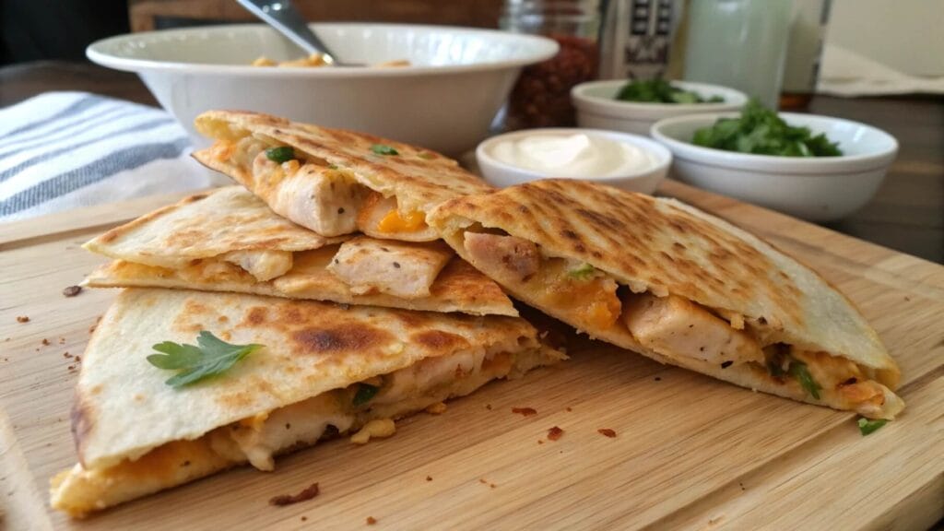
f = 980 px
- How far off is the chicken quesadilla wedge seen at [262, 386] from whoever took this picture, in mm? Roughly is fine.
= 253
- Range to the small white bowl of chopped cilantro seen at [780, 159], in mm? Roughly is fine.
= 395
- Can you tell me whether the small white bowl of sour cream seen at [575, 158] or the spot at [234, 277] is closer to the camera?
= spot at [234, 277]
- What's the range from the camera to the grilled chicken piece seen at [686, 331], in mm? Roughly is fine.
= 281
